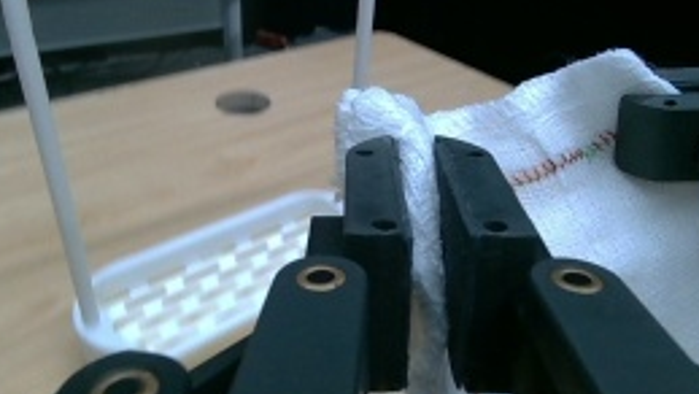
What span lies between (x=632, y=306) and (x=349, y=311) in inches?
1.23

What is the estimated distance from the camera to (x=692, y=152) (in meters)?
0.140

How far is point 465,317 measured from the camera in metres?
0.079

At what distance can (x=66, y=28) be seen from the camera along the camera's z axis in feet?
5.232

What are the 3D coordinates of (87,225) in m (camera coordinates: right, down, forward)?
(-0.162, 0.017, 0.364)

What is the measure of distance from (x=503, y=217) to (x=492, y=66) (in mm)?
1555

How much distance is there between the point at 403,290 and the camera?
0.260ft

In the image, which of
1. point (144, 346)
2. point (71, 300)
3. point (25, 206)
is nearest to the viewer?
point (144, 346)

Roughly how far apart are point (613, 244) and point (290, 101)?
0.420 meters

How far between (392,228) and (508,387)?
2.8 centimetres

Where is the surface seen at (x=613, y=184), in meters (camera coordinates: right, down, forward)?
(0.066, -0.003, 0.144)

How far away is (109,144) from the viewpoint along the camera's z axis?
0.444 metres

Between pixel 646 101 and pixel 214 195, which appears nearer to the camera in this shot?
pixel 646 101

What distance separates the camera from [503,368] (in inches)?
3.20

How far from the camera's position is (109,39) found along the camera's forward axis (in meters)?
1.684

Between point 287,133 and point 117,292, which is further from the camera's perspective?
point 287,133

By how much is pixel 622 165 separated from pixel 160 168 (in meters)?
0.345

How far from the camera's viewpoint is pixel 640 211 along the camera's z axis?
0.144 meters

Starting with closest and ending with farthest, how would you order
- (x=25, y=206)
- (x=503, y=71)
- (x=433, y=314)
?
(x=433, y=314)
(x=25, y=206)
(x=503, y=71)

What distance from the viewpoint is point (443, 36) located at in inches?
63.84

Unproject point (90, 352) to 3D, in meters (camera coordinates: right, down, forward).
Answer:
(-0.116, 0.069, 0.268)

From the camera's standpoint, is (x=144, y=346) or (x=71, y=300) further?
(x=71, y=300)

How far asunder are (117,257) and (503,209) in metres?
0.305
